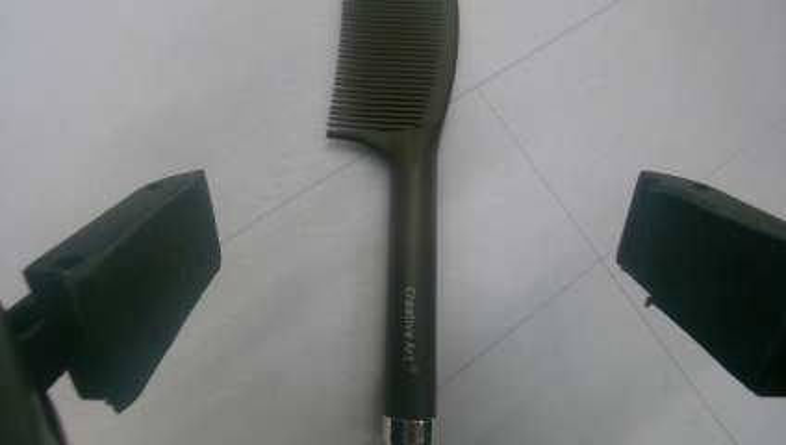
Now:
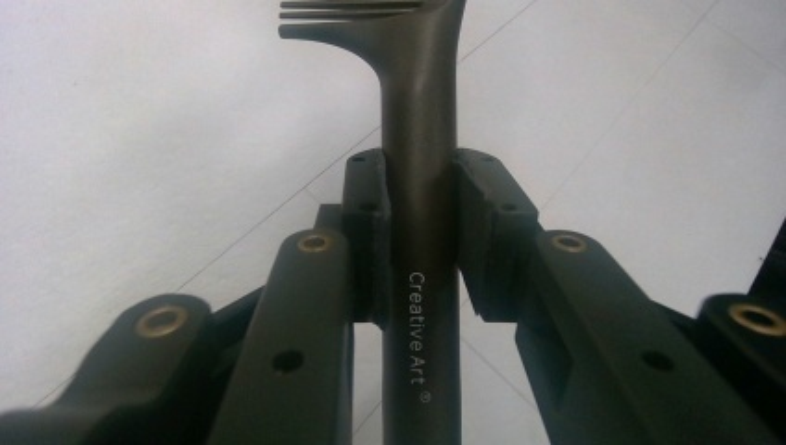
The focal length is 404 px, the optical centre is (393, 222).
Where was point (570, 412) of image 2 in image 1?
on the gripper
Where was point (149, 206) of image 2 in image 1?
[318, 76]
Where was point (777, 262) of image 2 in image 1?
out of view
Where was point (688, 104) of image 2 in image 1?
out of view
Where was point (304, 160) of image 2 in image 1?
[479, 55]
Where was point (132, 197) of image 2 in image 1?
[302, 63]
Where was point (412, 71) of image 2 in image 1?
moved
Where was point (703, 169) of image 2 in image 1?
out of view
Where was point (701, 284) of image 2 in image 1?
out of view
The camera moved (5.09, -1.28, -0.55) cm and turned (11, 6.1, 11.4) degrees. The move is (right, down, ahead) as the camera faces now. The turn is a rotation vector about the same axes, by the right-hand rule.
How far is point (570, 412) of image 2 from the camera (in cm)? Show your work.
In image 1: it moves with the camera, so can't triangulate
Estimated depth ≈ 6.3 cm
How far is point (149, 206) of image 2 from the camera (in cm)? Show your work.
In image 1: (318, 76)
Lens distortion: small
Without the rotation = (318, 76) rotated by (-11, -6.1, -11.4) degrees = (257, 177)
Parallax in x = 257 − 149 = 108 px
Pixels from centre = 257 − 393 = -136 px
Depth = (focal length × move right − pixels from centre × move ahead) / parallax = (404 × 5.09 − (-136) × (-0.55)) / 108 = (2056.36 − 74.8) / 108 = 1981.56 / 108 = 18.3 cm
